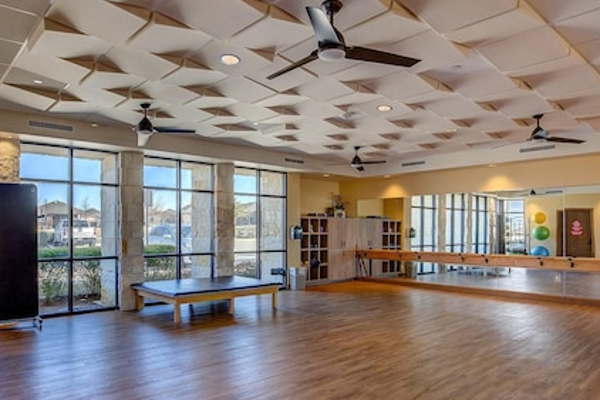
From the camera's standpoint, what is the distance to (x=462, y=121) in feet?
26.7

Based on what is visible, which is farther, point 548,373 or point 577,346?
point 577,346

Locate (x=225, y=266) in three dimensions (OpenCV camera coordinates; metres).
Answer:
(-1.74, 1.55, 10.21)

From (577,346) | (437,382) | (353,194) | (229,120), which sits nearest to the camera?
(437,382)

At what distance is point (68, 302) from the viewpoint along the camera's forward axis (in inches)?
310

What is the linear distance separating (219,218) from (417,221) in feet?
22.4

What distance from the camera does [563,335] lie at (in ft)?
22.7

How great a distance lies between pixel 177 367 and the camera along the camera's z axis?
4921 mm

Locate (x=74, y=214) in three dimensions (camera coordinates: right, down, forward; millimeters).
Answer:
(-4215, 267, 8049)

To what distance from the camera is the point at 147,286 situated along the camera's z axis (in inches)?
318

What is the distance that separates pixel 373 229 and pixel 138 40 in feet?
34.9

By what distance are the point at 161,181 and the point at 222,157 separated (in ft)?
4.70

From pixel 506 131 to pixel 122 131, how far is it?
7.17 metres

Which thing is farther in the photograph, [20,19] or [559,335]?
[559,335]

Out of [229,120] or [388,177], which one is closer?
[229,120]

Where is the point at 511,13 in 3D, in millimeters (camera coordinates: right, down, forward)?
(1808, -1602, 4156)

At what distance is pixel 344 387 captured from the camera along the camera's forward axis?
14.5 ft

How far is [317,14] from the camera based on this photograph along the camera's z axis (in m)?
3.59

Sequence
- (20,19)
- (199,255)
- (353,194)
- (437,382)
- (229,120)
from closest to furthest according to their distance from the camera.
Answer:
(20,19), (437,382), (229,120), (199,255), (353,194)

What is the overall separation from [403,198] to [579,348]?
8.33m

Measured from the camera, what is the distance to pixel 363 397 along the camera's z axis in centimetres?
419

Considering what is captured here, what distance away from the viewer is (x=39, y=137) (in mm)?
7164

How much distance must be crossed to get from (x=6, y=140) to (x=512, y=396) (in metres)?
7.88
